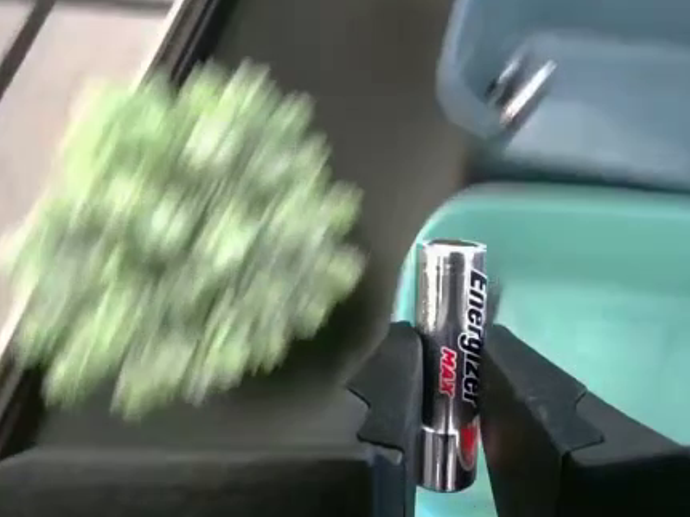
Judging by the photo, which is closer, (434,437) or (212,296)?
(434,437)

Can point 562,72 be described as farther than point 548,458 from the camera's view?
Yes

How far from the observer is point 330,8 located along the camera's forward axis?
1.236 ft

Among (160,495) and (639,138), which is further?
(639,138)

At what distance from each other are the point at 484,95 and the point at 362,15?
115 millimetres

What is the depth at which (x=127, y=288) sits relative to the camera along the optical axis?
0.18 metres

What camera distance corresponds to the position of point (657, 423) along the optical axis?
236 millimetres

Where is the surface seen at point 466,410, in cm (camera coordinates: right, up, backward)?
(2.3, -2.8, -9.4)

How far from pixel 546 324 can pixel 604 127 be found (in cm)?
12.6

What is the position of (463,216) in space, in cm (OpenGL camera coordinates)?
(5.0, 1.7, -21.3)

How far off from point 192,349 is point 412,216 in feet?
0.51

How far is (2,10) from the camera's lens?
1.38 metres

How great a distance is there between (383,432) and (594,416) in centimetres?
2.7

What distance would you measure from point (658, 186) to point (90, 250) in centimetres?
23.9

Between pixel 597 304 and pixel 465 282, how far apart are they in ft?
0.67

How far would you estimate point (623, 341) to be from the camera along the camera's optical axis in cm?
25.2

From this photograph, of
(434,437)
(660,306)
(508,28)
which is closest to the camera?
(434,437)

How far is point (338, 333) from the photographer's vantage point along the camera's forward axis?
0.956 feet

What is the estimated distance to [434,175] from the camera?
31.0 centimetres

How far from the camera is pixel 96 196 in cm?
18.2

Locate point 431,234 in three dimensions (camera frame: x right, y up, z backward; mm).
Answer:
(37, 10, -215)

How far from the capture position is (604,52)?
0.31m

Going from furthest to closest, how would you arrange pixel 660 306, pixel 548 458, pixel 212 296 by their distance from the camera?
pixel 660 306
pixel 212 296
pixel 548 458
